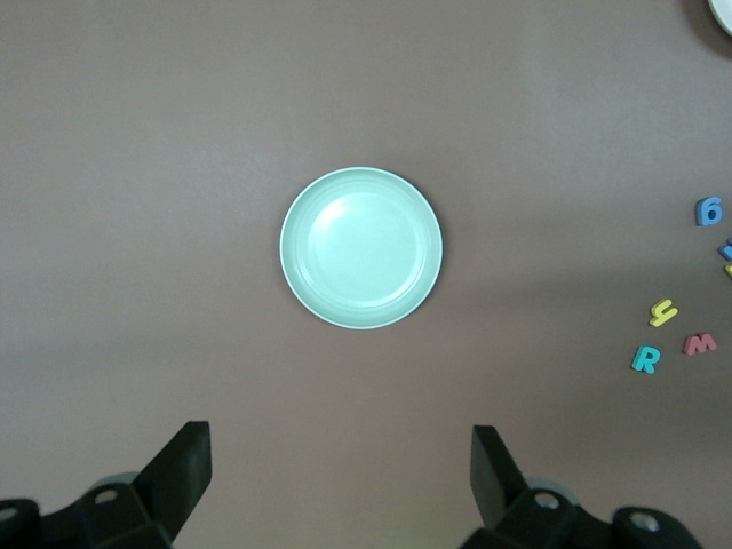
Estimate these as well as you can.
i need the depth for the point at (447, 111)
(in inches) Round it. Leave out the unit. 21
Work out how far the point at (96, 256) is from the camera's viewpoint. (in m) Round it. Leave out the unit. 0.59
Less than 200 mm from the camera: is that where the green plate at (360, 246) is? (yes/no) no
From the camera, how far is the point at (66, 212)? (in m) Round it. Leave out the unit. 0.58
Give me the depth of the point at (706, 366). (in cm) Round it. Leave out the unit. 58
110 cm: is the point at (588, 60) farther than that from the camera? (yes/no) no
